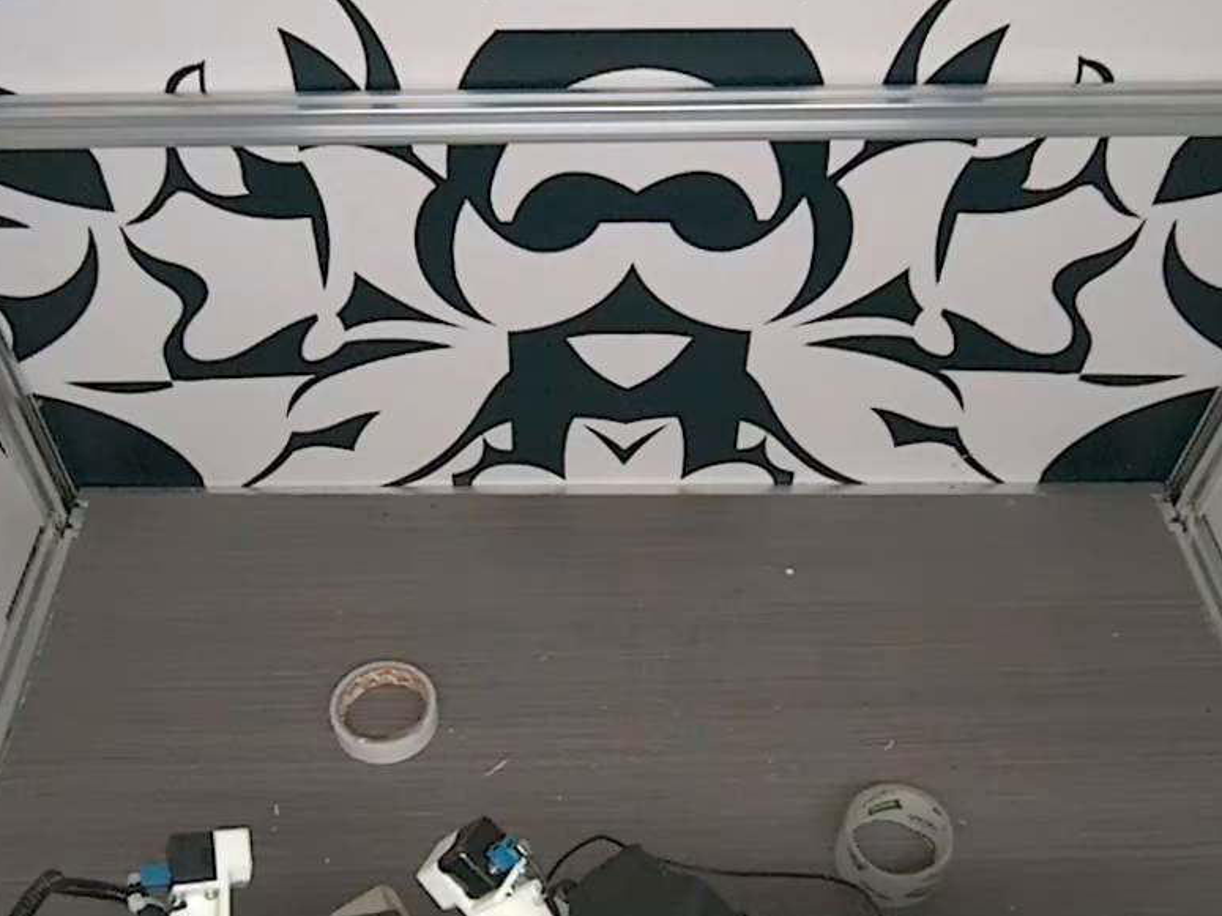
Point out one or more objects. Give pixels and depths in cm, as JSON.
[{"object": "white masking tape roll", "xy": [382, 711], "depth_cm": 105.2}]
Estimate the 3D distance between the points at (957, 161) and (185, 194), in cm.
65.2
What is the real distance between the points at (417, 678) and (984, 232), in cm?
63.5
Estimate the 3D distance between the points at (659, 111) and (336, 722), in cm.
56.8
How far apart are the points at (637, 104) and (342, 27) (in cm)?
23.3
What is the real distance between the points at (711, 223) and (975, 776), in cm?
53.0
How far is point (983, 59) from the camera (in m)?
0.931
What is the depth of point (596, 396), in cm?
118.6
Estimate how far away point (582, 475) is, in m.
1.264
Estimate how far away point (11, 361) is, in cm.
113.5
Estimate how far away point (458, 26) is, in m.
0.901
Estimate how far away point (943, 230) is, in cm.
105.6
